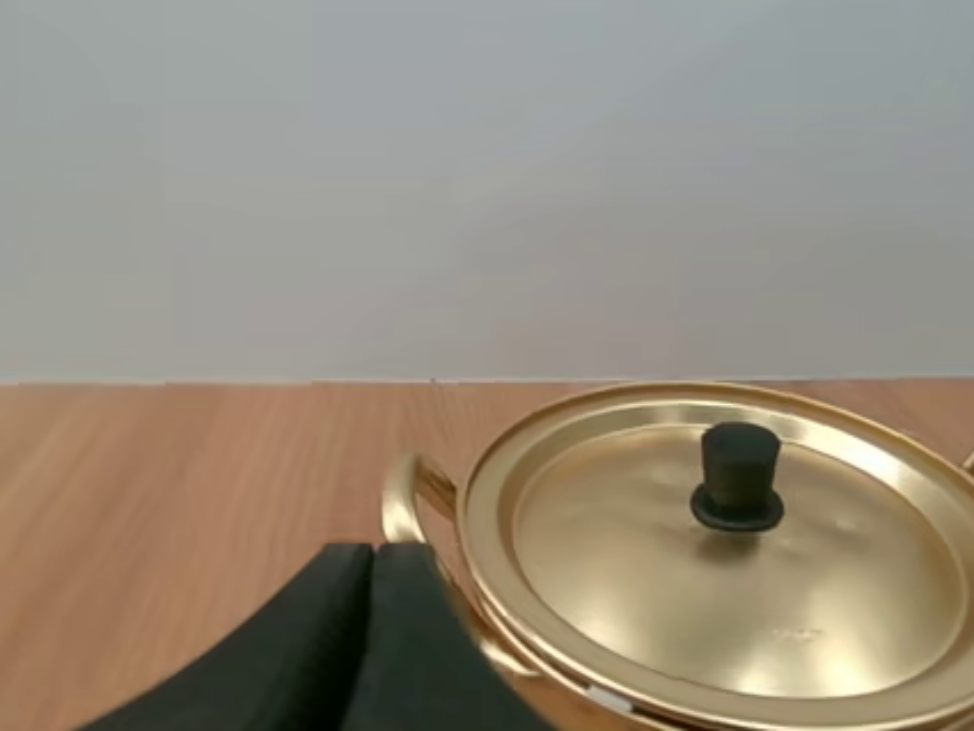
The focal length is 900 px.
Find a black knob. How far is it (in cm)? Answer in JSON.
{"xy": [736, 498], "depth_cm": 26.3}
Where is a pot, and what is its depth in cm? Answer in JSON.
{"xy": [741, 587], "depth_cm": 24.6}
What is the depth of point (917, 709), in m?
0.208
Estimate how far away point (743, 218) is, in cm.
47.4
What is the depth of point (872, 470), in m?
0.305
